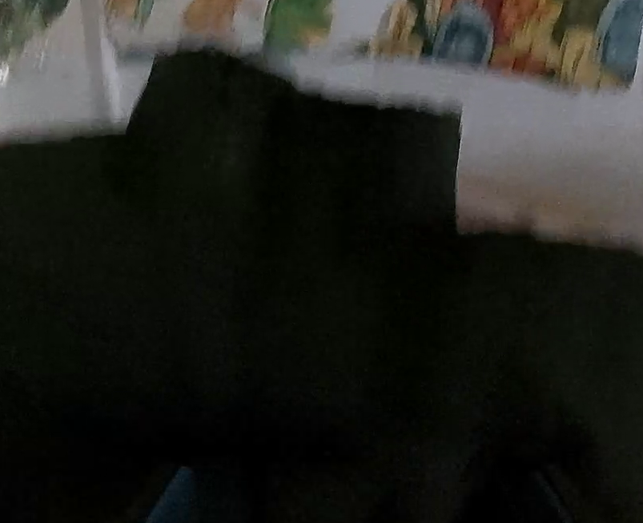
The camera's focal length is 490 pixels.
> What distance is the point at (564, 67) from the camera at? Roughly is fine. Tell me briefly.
The point at (564, 67) sits about 0.35 meters away.
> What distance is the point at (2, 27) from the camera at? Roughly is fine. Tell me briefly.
Somewhere near 0.54 meters.
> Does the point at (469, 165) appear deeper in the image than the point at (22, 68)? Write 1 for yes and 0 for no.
0
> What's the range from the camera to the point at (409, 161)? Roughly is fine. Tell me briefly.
The point at (409, 161) sits about 0.25 meters away.
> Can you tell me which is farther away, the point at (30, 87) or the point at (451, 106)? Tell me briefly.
Probably the point at (30, 87).
